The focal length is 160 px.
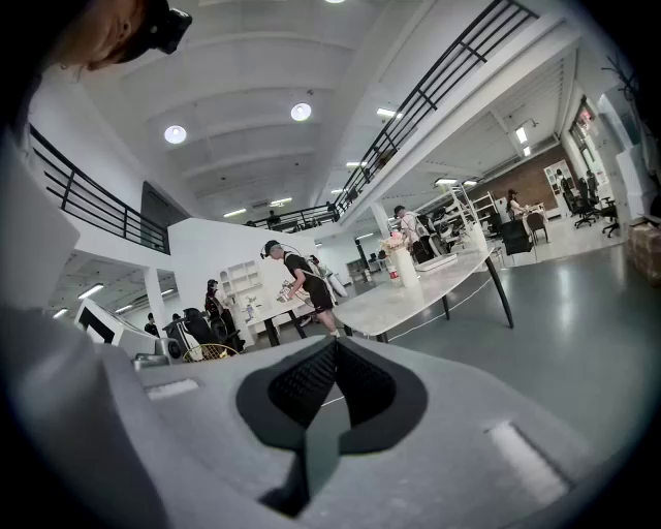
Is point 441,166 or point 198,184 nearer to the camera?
point 441,166

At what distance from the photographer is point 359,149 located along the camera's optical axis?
5.73 metres

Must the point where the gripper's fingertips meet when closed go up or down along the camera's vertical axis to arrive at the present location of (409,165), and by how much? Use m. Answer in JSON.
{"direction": "up", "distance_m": 2.064}

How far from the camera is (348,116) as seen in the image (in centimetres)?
384.1

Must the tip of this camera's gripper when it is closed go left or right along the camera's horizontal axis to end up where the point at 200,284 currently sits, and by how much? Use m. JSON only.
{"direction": "left", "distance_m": 3.301}

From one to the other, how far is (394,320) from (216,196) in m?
8.62

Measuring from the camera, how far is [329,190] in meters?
8.25

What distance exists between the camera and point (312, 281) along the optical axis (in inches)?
82.98

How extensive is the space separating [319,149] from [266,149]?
7.135 ft

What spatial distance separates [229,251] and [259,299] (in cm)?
146.6

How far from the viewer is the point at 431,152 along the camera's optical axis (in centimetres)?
236.0

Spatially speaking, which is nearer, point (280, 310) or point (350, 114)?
point (280, 310)

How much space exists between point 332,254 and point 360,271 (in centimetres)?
155.7

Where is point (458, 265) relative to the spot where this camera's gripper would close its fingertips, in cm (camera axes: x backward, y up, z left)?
(-78.0, 1.7, -83.7)

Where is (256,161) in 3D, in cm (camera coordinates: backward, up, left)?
(-546.6, 406.4, 320.7)

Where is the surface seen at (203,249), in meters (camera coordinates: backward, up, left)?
(-3.338, 0.262, 3.348)

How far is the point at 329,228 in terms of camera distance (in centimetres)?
653.2

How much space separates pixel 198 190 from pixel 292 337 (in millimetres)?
7195

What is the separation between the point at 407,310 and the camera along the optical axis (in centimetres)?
58.7

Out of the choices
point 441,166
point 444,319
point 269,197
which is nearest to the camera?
point 444,319

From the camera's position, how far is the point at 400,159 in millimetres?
2923

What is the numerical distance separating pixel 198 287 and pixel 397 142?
6.08 m

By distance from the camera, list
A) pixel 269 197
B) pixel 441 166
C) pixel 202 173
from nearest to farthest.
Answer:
1. pixel 441 166
2. pixel 202 173
3. pixel 269 197

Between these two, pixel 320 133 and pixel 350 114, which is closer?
pixel 350 114

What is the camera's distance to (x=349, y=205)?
18.997ft

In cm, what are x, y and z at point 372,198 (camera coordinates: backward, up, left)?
(-435.4, 178.9, -112.4)

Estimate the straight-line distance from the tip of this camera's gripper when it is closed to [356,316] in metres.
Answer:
0.71
